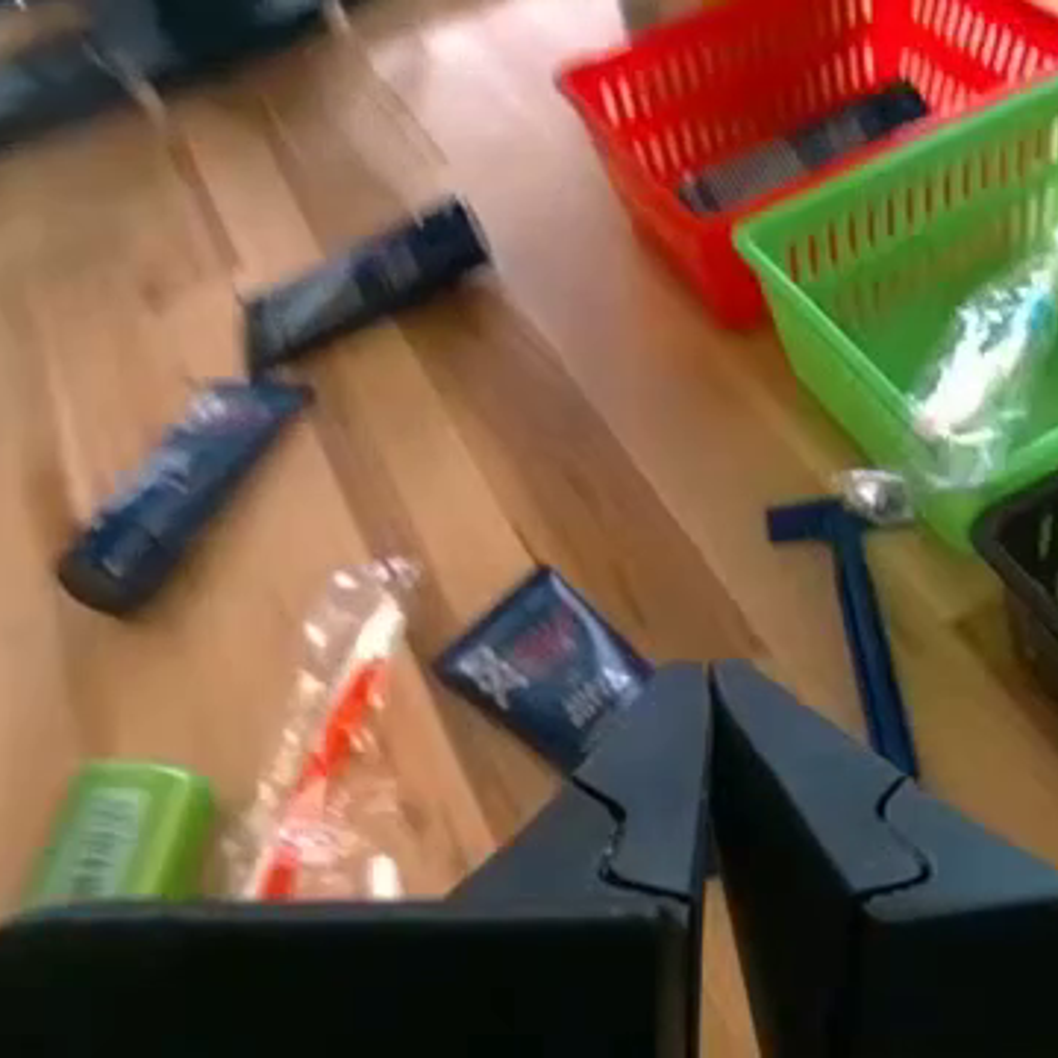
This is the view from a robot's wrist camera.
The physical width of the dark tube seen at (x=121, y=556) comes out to 28 millimeters.
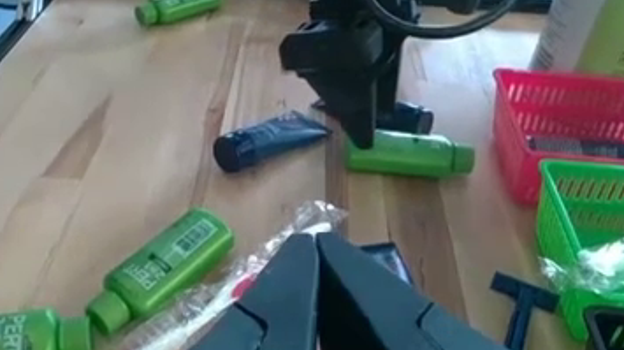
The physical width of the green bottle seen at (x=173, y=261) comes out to 33 millimeters.
